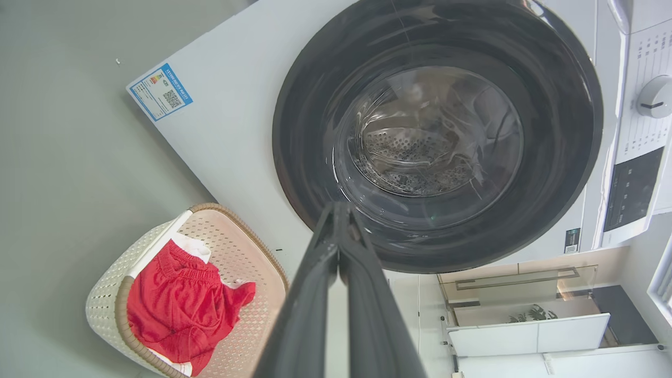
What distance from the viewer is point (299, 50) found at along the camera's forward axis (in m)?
0.375

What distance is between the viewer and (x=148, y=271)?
15.29 inches

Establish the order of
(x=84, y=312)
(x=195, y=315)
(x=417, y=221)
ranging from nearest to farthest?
(x=84, y=312), (x=195, y=315), (x=417, y=221)

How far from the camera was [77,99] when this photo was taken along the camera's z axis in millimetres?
411

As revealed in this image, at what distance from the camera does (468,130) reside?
41.7 centimetres

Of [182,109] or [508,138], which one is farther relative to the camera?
[182,109]

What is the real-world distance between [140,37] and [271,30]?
0.383 m

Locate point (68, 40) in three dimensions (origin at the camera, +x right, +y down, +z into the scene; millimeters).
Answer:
(-454, -254, 416)

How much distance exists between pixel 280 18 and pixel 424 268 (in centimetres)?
51.8

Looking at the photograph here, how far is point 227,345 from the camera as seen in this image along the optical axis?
0.485 m

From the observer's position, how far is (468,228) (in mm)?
484

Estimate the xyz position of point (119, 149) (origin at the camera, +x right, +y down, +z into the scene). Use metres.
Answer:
(-0.391, -0.073, 0.456)

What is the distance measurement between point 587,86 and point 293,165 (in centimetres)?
41.2

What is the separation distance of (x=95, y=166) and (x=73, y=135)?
56mm

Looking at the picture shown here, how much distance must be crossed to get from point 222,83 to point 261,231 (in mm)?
324

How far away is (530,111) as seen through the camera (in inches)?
13.57

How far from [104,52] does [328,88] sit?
445 millimetres

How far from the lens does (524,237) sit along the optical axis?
0.440 meters

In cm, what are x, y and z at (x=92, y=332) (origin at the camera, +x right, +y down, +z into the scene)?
(-35.4, 20.9, 34.4)

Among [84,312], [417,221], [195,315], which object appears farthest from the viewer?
[417,221]

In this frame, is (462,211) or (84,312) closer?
(84,312)

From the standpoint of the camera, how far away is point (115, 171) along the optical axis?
1.441 feet

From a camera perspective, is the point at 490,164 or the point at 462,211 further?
the point at 462,211
